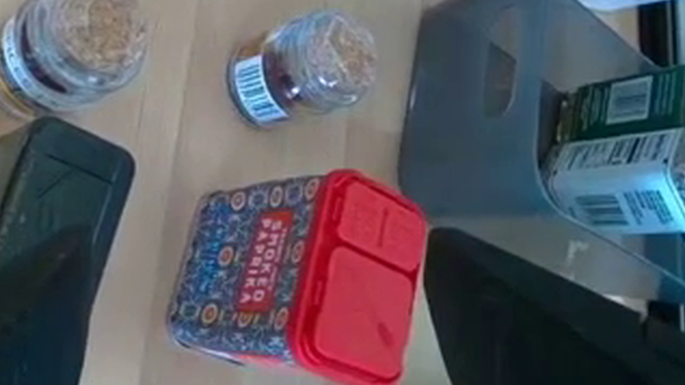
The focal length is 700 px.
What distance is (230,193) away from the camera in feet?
0.92

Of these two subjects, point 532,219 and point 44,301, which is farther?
point 532,219

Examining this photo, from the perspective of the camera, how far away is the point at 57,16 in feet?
0.63

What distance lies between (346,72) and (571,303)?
19.7cm

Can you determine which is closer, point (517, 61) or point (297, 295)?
point (297, 295)

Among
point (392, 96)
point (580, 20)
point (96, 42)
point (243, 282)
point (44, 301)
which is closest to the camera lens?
point (44, 301)

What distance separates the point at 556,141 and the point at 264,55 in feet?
0.80

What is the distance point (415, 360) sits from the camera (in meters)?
0.37

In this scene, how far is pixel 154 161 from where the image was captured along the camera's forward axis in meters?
0.27

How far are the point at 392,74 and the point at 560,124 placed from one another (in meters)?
0.14

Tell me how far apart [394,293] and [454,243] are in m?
0.14

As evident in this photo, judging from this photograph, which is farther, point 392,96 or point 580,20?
point 580,20

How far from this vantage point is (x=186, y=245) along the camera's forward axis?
280 millimetres

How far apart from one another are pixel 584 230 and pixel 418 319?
92 mm

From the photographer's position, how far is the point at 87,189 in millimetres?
168

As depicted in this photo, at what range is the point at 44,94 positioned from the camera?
0.690ft

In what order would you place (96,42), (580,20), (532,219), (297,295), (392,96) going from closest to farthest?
(96,42) < (297,295) < (532,219) < (392,96) < (580,20)

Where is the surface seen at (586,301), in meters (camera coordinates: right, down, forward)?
(0.026, 0.012, 0.086)

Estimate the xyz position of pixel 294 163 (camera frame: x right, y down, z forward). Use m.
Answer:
(-0.023, -0.014, 0.324)

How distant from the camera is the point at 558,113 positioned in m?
0.48

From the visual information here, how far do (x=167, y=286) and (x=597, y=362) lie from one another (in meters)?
0.22

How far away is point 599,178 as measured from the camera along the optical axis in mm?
420

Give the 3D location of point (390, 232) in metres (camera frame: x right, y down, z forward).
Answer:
(0.014, 0.013, 0.244)
